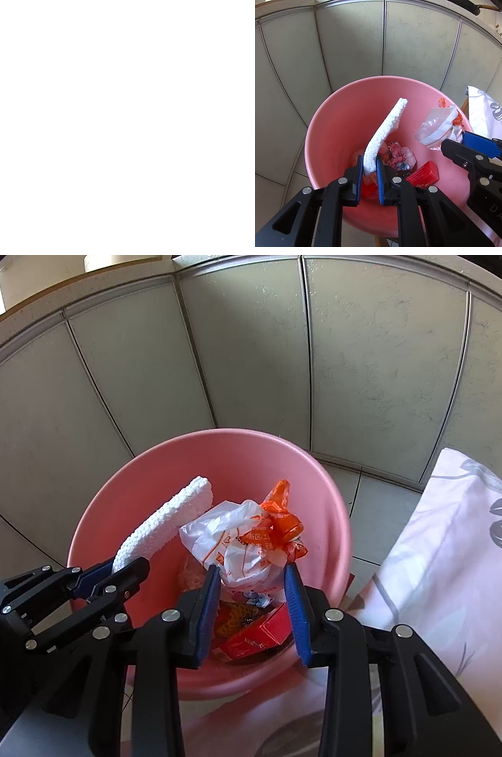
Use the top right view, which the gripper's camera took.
How much farther into the scene does point (437, 56) lie than the foam strip at pixel (386, 129) in centimeters?
40.0 cm

Determine the additional camera distance of point (352, 49) over the pink bucket at pixel (325, 133). [centimeters]
42.1 cm

Checking: how far is point (456, 66) from my camera right now in centimeters?
52.9 cm

How long would a straight line from the foam strip at pixel (386, 129) to the pink bucket at pixel (325, 133) be in centimeters?
8.3 cm

how far is it point (453, 72) to point (359, 228)
[centimeters]
80.2 cm

Is point (448, 151) farther from the camera than point (430, 180)?
no

Which is closer: point (453, 72), point (359, 228)?
point (359, 228)

